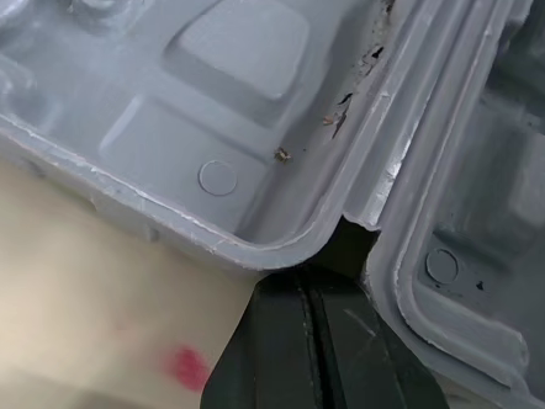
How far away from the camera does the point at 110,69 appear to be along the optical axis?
0.109 metres

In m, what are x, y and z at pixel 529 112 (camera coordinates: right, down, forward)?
(0.069, -0.024, 0.132)

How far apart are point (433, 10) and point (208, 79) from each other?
5.0 centimetres

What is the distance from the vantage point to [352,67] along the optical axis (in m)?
0.116

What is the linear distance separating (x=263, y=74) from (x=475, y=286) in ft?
0.225

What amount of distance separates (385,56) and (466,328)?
56mm

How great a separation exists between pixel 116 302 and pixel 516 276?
0.297ft

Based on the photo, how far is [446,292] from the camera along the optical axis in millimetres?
107

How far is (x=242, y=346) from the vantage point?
72mm

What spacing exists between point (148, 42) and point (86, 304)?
6.1 centimetres

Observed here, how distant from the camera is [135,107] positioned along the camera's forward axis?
107 mm

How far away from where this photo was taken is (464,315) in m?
0.084

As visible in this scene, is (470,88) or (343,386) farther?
(470,88)

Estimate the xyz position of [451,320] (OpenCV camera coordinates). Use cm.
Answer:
(3.1, 2.0, 8.3)

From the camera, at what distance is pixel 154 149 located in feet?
0.344

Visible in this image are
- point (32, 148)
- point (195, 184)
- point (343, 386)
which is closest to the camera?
point (343, 386)

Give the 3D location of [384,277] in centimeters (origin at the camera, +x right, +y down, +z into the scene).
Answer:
(1.8, 1.2, 8.0)

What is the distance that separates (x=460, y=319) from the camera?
3.28 inches

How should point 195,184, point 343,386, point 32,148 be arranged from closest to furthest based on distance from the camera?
point 343,386 → point 32,148 → point 195,184

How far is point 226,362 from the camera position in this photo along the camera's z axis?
69 mm

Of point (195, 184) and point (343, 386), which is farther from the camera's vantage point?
point (195, 184)

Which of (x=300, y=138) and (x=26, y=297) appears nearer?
(x=26, y=297)
